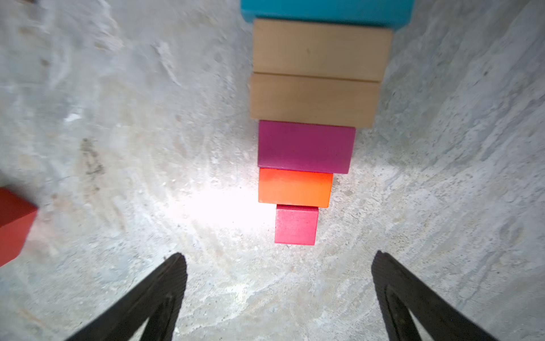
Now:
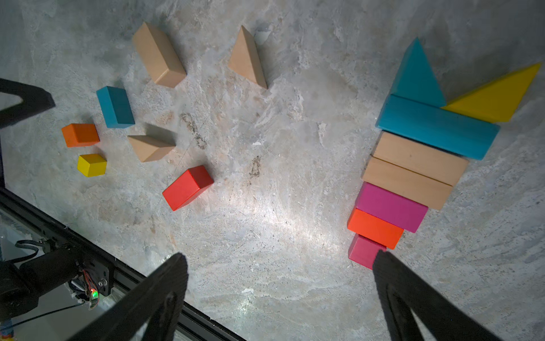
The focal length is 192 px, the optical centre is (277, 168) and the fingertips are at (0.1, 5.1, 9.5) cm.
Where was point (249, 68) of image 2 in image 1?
out of view
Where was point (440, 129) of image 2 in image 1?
out of view
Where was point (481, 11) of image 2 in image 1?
out of view
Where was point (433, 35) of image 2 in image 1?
out of view
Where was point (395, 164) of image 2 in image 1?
[290, 73]
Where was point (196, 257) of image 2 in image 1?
[77, 322]
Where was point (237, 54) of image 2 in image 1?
out of view
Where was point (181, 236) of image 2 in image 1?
[39, 305]
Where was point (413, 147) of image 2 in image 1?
[307, 34]
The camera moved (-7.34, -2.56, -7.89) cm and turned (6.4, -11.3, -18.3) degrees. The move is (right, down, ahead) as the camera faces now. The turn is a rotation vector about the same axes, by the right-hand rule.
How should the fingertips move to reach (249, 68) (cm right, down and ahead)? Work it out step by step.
Match in image 1: out of view, so can't triangulate
Estimated depth ≈ 20.5 cm
Right of the camera ≈ -3.0 cm
Down from the camera ≈ -10.0 cm
From the fingertips = (right, down, depth) - fingertips = (-3.0, -10.0, 20.5) - (0.1, 5.1, 9.5) = (-3.1, -15.1, 11.0) cm
If I closed now, would that point be between the fingertips? no
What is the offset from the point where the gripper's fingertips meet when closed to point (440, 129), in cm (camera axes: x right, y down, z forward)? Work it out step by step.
Match in image 1: out of view, so can't triangulate
Estimated depth ≈ 17.3 cm
Right of the camera ≈ 14.7 cm
Down from the camera ≈ -3.3 cm
From the fingertips = (right, down, depth) - fingertips = (14.7, -3.3, 17.3) - (0.1, 5.1, 9.5) = (14.6, -8.4, 7.8) cm
If I closed now, would that point be between the fingertips? no
